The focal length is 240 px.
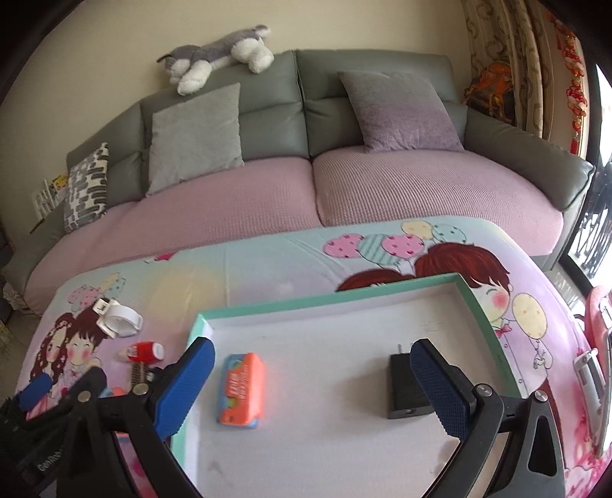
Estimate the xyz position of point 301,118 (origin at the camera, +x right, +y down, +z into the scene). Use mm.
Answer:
(-35, -609, 802)

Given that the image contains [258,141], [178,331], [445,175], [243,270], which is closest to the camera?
[178,331]

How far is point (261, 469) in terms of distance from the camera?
0.454 ft

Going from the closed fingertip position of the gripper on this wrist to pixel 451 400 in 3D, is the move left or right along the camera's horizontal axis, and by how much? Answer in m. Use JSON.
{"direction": "right", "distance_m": 0.050}

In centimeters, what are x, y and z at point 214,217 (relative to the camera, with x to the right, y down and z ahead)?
(-21.1, -11.6, 47.9)

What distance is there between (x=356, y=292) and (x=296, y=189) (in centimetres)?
39.5

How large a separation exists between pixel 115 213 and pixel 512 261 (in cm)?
129.8

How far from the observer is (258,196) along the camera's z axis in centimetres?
52.5

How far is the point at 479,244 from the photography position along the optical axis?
11.44 inches

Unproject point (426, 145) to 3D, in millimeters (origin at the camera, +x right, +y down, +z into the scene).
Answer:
(404, -436, 664)

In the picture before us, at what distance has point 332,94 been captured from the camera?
2.490ft

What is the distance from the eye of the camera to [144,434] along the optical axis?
4.1 centimetres

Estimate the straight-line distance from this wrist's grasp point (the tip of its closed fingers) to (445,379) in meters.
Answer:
0.077

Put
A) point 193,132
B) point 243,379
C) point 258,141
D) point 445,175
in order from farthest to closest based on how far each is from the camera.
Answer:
1. point 258,141
2. point 193,132
3. point 445,175
4. point 243,379

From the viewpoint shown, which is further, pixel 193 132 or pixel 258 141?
pixel 258 141

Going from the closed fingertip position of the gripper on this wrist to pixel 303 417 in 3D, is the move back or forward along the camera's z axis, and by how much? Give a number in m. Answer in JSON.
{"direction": "forward", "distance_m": 0.042}

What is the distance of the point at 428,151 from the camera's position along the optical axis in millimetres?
657

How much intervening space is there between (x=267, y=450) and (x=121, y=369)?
22.5cm

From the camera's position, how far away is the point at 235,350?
22.9 centimetres

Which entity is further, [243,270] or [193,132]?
[193,132]

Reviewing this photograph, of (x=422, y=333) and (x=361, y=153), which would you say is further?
(x=361, y=153)

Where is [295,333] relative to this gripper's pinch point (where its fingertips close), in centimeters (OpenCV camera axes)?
(-1.7, 2.8, 10.7)

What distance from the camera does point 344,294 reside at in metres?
0.233

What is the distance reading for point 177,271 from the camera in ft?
1.131

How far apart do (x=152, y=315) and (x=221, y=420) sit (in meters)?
0.205

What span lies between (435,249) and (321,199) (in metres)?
0.312

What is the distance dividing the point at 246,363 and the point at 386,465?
0.150m
